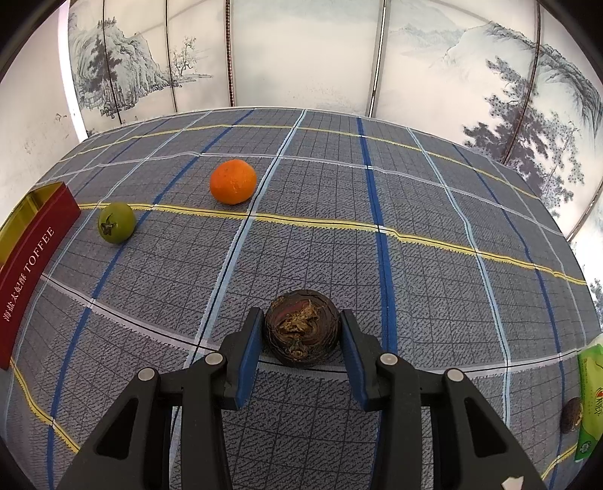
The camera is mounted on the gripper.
Operator: Check if the spot at (355, 67) is closer to camera than the dark brown fruit at (302, 327).
Robot: Nope
Operator: Quick check: how far is the dark brown fruit at (302, 327) from the spot at (446, 168)?
Robot: roughly 320 mm
Operator: Q: distance between the spot at (398, 380) and the spot at (146, 167)?
Robot: Looks like 344 mm.
Operator: Is the spot at (398, 380) in front of the spot at (446, 168), as seen from the camera?
Robot: Yep
Operator: If you measured from the camera, would the spot at (259, 245) or the spot at (172, 161) be closer?
Robot: That would be the spot at (259, 245).
Operator: From the camera, how far is the spot at (383, 389)?
Robot: It's roughly 64 mm from the lens.
